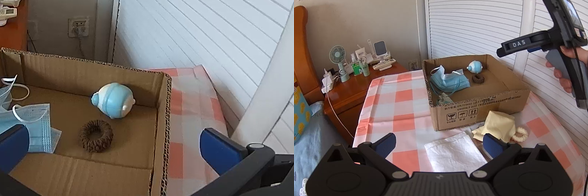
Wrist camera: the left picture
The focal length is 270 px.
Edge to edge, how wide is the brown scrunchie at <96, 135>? 4.1 cm
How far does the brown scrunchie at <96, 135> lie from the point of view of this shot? 32.8 cm
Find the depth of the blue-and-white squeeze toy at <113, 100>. 34.0 cm
